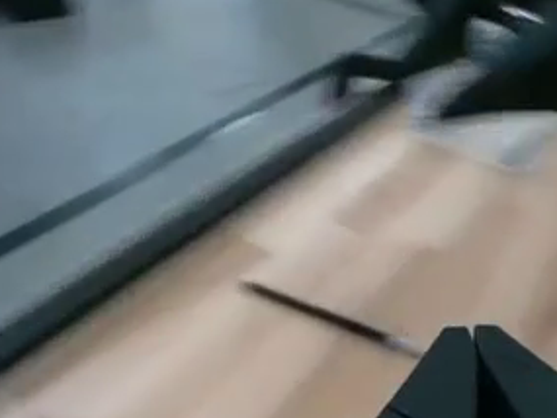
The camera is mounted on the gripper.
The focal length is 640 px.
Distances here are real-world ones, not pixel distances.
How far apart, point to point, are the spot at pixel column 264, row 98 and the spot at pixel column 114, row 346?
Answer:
around 2.207 m
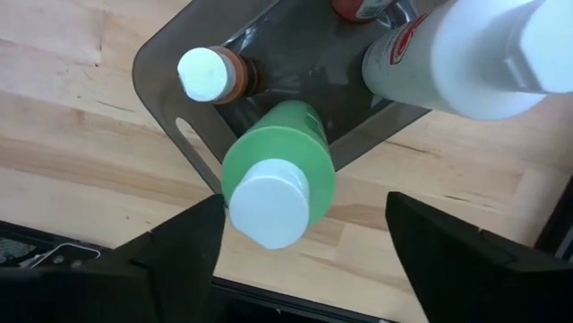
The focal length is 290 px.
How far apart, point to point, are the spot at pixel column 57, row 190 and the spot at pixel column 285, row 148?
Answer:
around 0.290 m
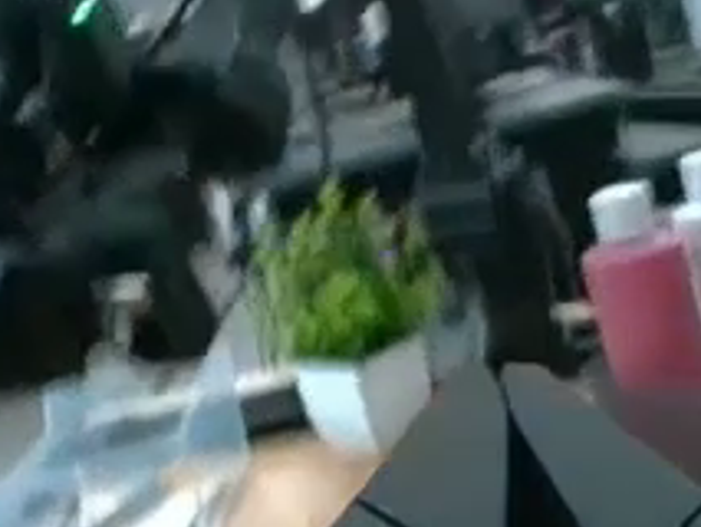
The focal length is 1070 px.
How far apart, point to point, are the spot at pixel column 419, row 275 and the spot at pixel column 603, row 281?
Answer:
around 0.222 m
